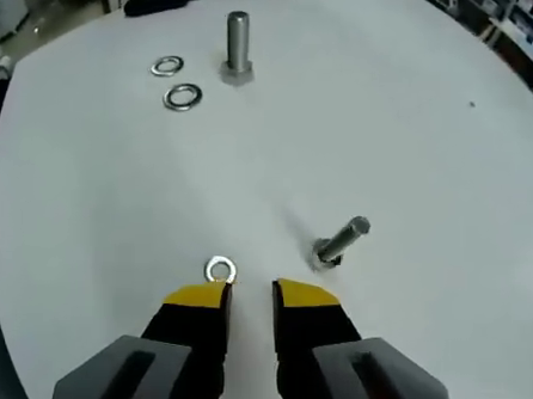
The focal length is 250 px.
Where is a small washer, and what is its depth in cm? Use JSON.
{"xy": [219, 259], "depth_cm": 14.3}
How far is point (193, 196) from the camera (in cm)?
16.7
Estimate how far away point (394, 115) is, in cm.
21.9
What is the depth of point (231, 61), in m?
0.22
